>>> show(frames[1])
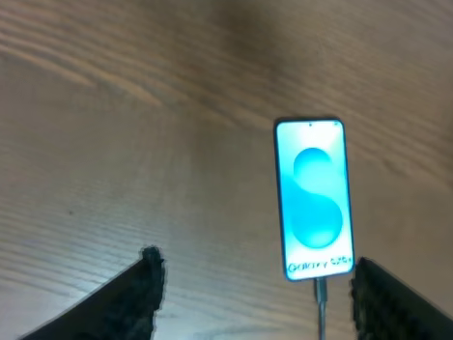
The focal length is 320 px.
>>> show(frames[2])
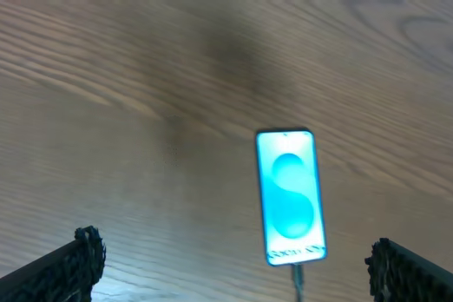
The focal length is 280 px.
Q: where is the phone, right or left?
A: right
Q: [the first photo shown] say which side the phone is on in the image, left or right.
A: right
